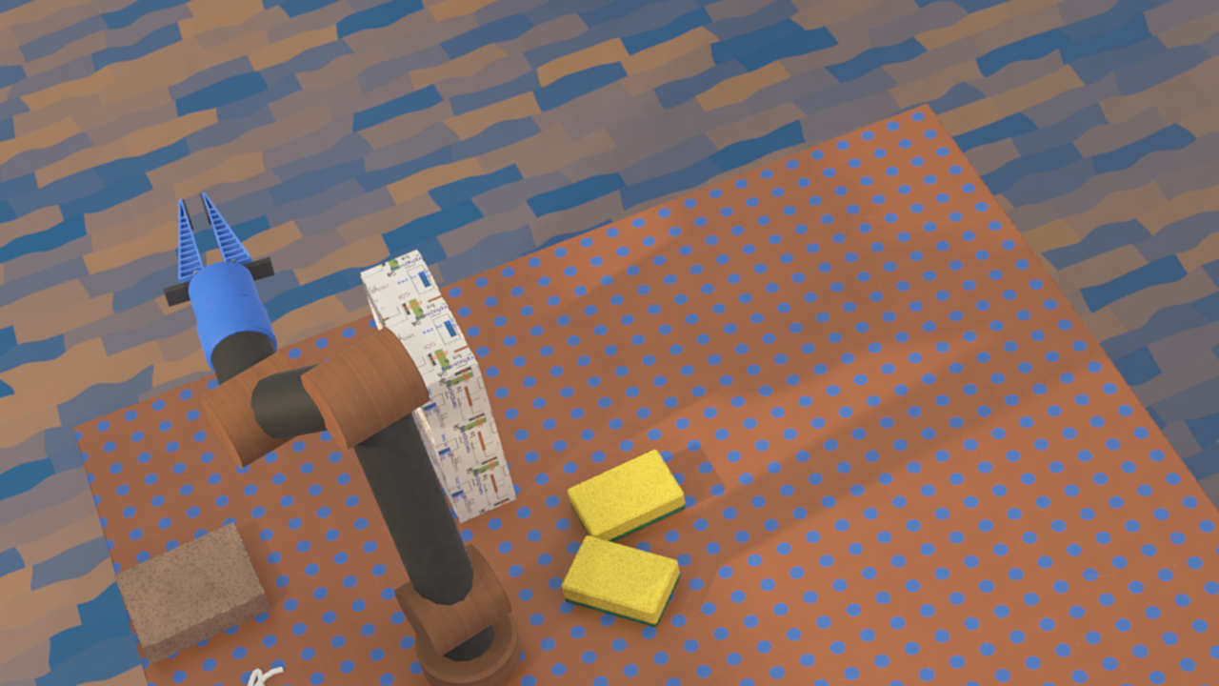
- Tell me the distance from the viewpoint to the box at <191, 593>. Give it in cm. Tell me briefly.
- 214 centimeters, roughly.
- I'd like the distance from the camera to the surface at <645, 637>. Give it in cm. Tell me briefly.
- Looks like 207 centimeters.
- Depth estimate for the surface at <1076, 94>, please. Give it in cm. Tell me briefly.
- 347 centimeters or so.
- How far into the scene is the sponge at <621, 581>, counting from the camera in cm? Tell me briefly.
- It's 208 centimeters away.
